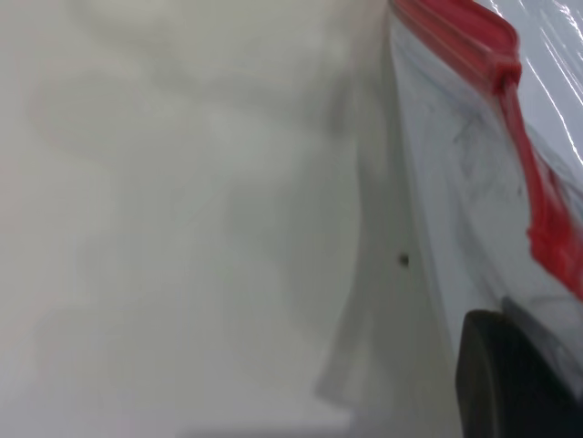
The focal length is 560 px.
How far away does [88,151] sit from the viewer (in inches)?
8.57

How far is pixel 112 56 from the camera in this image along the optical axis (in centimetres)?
23.8

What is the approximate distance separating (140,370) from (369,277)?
8.8cm

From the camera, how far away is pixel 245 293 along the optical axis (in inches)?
8.03

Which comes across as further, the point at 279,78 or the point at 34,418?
the point at 279,78

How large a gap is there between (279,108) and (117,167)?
0.070 metres

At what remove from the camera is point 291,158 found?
0.228 meters

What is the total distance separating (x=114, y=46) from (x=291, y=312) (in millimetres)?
138

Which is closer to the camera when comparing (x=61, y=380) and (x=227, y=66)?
(x=61, y=380)

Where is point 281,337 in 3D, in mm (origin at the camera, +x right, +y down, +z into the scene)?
(-6, 40, 200)

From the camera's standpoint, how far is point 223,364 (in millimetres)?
194

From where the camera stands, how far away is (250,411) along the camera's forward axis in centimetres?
19.0

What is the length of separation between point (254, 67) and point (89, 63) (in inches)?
2.71

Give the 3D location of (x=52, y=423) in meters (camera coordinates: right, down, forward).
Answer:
(-0.080, 0.064, 0.183)

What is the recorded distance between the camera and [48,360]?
189mm

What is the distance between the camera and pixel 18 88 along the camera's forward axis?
22.8 centimetres

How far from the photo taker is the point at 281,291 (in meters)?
0.206

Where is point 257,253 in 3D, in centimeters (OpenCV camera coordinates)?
(-1.5, 1.0, 21.0)

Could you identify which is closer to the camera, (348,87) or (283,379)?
(283,379)

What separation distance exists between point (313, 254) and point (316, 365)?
4.1 cm
